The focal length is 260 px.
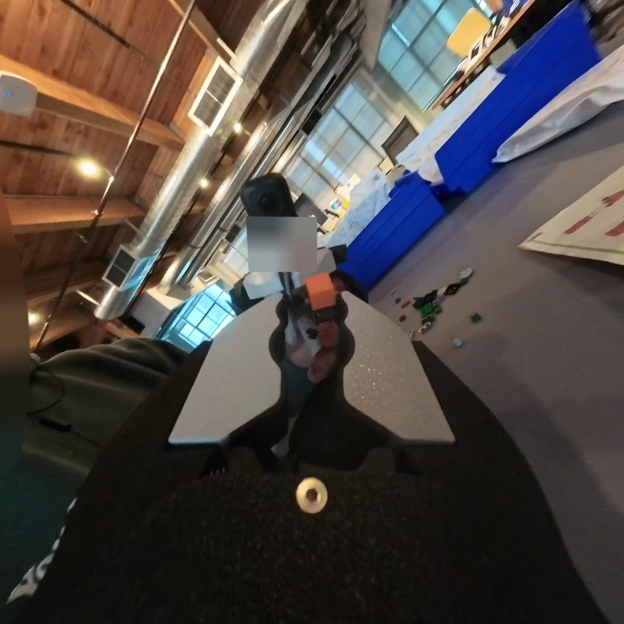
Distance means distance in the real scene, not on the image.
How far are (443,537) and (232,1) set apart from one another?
4696mm

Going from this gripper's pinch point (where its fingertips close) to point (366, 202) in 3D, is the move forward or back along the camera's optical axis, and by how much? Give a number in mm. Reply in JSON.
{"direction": "forward", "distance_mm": 502}

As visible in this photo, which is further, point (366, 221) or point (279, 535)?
point (366, 221)

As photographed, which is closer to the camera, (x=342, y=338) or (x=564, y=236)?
(x=342, y=338)

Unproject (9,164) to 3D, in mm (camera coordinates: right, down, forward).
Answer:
(-2796, -1367, 2423)

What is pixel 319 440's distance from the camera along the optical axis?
304mm

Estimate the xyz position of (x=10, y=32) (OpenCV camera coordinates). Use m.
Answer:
(-2.164, -2.008, 1.882)

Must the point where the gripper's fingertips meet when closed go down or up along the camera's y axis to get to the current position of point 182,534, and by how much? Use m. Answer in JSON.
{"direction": "down", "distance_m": 0.046}

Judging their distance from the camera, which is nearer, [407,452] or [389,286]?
[407,452]

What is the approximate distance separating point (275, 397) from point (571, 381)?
187mm

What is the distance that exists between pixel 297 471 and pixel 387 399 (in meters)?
0.302

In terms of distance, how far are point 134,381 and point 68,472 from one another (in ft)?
0.445

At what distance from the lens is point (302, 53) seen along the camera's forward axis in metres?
4.282

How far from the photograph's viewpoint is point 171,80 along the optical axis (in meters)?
3.104

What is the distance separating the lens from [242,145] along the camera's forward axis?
15.952ft

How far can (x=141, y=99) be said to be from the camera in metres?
3.026

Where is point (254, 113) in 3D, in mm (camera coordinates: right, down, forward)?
(-1005, -3482, 4587)

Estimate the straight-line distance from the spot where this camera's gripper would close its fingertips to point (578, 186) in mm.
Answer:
324

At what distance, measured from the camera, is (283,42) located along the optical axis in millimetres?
3079

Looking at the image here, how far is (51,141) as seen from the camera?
2.579 metres

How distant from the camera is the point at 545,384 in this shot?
0.550ft

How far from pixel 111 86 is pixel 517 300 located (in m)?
4.032

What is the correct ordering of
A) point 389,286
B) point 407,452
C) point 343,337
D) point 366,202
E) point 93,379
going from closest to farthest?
point 407,452 → point 343,337 → point 93,379 → point 389,286 → point 366,202

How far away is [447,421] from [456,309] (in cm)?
26.2

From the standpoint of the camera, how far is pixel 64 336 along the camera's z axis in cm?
448.9

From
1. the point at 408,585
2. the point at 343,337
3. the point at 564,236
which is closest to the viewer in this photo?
the point at 408,585

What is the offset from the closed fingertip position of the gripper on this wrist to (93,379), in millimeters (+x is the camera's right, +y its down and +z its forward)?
(-267, 91, 176)
